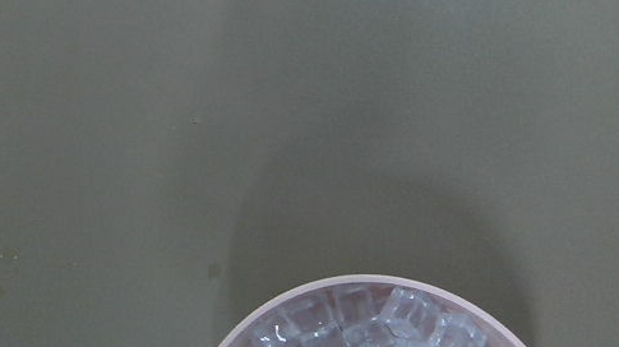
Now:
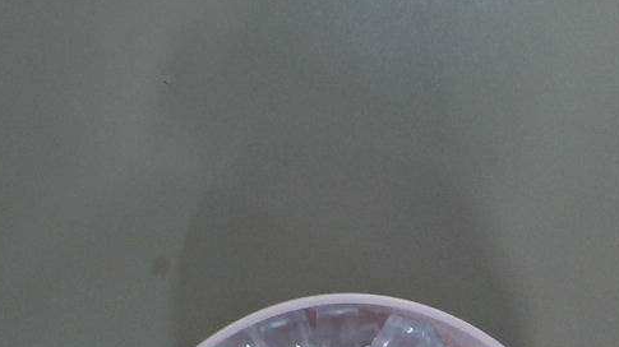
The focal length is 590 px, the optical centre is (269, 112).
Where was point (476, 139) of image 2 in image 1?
[461, 128]
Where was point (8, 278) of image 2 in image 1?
[101, 295]
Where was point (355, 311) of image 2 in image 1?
[366, 290]
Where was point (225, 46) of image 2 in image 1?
[238, 85]
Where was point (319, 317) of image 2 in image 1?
[338, 296]
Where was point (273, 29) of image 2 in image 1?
[275, 65]
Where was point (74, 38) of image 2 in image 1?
[120, 100]
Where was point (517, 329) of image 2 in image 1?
[522, 286]
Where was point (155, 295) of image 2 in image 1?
[214, 294]
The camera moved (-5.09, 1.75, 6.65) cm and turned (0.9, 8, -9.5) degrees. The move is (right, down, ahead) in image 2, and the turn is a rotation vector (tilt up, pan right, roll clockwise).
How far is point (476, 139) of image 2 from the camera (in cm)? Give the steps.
In image 1: (461, 128)
Lens distortion: small
Corrected for the turn = (461, 128) rotated by (-0.9, -8, 9.5) degrees = (368, 160)
Shift in x = 368 − 476 = -108 px
Pixels from centre = 368 − 269 = 99 px
Depth = (focal length × move right − pixels from centre × move ahead) / shift = (590 × (-5.09) − 99 × 6.65) / (-108) = (-3003.1 − 658.35) / (-108) = -3661.45 / (-108) = 33.9 cm
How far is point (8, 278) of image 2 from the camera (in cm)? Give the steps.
In image 1: (101, 295)
Lens distortion: small
Corrected for the turn = (101, 295) rotated by (-0.9, -8, 9.5) degrees = (-24, 276)
Shift in x = -24 − 8 = -32 px
Pixels from centre = -24 − 269 = -293 px
Depth = (focal length × move right − pixels from centre × move ahead) / shift = (590 × (-5.09) − (-293) × 6.65) / (-32) = (-3003.1 − (-1948.45)) / (-32) = -1054.65 / (-32) = 33.0 cm
